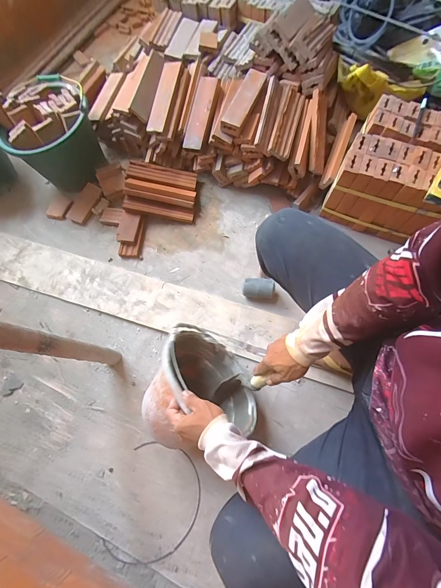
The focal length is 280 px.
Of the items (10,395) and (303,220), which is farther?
(10,395)

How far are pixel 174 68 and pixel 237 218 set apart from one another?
501 mm

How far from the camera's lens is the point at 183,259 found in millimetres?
903

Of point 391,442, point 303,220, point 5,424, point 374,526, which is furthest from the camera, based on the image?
point 5,424

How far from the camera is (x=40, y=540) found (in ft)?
2.028

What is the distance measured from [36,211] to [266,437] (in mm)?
1063

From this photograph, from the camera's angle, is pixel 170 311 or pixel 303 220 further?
pixel 170 311

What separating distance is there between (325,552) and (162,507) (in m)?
0.505

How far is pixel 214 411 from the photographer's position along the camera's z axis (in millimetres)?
449

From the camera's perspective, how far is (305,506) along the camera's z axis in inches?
12.91

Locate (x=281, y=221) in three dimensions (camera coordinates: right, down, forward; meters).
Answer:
(0.119, -0.141, 0.533)

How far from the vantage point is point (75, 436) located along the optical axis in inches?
28.62

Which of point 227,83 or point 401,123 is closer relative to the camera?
point 401,123

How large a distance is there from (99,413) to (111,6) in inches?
69.07

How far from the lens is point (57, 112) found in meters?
0.830

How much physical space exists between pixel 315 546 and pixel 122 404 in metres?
0.585

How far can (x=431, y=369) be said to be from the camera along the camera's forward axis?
28.3 cm

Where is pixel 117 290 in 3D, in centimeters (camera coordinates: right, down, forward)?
(-31.8, -1.0, 85.5)

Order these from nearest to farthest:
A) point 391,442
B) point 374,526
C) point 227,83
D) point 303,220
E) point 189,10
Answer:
point 374,526 → point 391,442 → point 303,220 → point 227,83 → point 189,10

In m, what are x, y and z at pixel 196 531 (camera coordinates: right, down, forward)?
(-0.056, 0.546, 0.637)

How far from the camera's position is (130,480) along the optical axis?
2.251ft

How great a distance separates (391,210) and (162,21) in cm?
100.7

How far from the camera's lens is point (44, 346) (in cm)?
49.8
